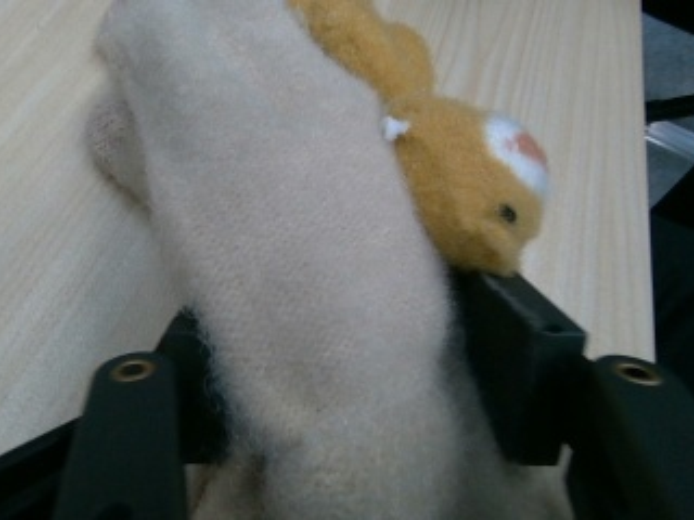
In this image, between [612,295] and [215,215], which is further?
[612,295]

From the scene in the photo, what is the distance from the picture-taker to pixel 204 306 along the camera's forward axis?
7.7cm

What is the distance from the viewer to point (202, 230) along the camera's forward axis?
81mm

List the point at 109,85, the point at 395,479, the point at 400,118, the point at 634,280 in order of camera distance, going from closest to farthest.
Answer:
1. the point at 395,479
2. the point at 400,118
3. the point at 109,85
4. the point at 634,280

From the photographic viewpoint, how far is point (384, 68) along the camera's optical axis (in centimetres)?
10.2

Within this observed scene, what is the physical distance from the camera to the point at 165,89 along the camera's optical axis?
0.304 feet

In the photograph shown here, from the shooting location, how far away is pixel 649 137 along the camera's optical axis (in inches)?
53.83

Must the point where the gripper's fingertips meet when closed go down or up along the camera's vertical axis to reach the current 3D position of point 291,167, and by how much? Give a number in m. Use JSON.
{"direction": "up", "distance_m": 0.023}

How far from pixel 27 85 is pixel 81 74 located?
14 mm

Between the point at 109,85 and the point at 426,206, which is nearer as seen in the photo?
the point at 426,206

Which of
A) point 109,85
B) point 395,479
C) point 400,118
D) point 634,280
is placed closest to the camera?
point 395,479

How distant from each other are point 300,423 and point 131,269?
6.1 centimetres

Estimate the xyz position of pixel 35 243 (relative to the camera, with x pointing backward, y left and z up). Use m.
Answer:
(-0.105, 0.073, 0.004)

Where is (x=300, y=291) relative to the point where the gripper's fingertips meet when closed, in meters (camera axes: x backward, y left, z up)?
(0.036, 0.009, 0.001)

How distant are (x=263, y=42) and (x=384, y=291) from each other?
0.058 m

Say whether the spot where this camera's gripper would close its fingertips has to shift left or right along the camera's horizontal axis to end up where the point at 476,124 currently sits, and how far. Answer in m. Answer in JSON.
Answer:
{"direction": "right", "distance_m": 0.024}

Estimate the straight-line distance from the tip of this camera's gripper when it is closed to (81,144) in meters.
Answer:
0.081

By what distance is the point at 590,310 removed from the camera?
142mm

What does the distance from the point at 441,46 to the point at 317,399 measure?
15.0 centimetres

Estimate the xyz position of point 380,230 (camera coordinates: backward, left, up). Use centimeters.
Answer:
(-8.6, -0.6, 0.5)

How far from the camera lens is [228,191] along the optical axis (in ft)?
0.272

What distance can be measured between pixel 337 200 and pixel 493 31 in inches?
5.72

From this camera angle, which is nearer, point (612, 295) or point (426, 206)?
point (426, 206)

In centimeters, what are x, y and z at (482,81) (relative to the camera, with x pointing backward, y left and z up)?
(-17.4, -4.9, 6.5)

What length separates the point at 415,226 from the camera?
9.0cm

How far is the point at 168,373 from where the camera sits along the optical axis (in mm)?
64

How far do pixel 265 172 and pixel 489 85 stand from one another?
122mm
